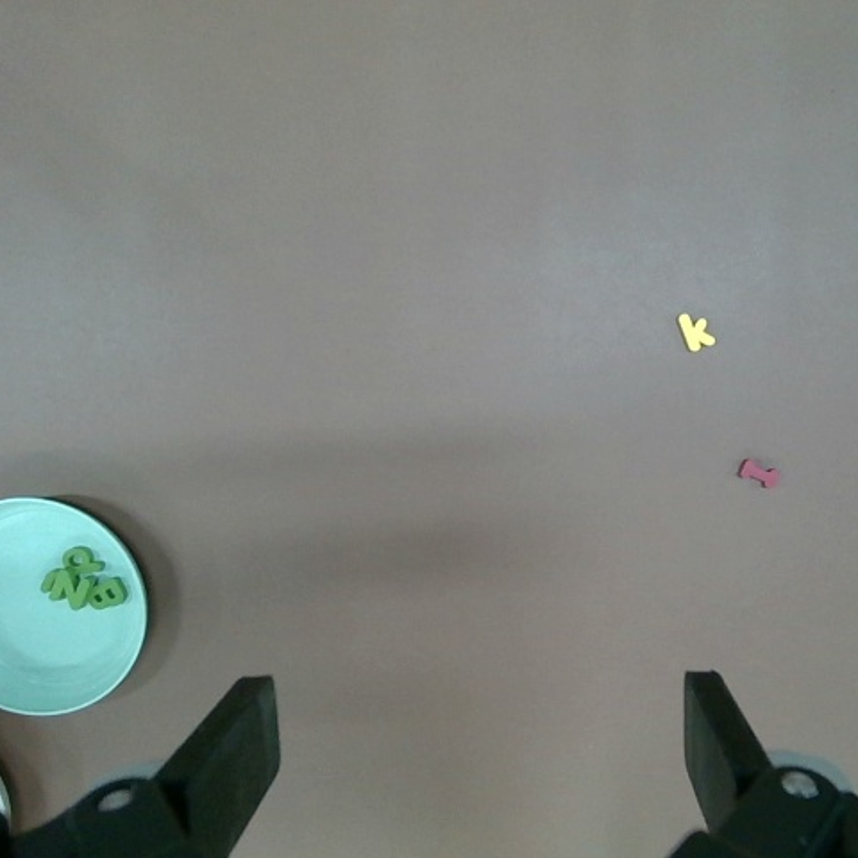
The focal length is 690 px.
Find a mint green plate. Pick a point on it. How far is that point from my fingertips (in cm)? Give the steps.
Where the fingertips would meet: at (481, 683), depth ≈ 16.4 cm
Mint green plate: at (33, 656), depth ≈ 63.1 cm
Forward = object depth − fingertip depth = 63.1 − 16.4 = 46.7 cm
Right of the fingertips ≈ -44.5 cm
Down from the fingertips ≈ 14.8 cm
Straight-line distance = √(forward² + right² + down²) = √(46.7² + (-44.5)² + 14.8²) = 66.2 cm
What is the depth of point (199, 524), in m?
0.622
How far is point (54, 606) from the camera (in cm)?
62.4
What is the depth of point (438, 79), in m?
0.574
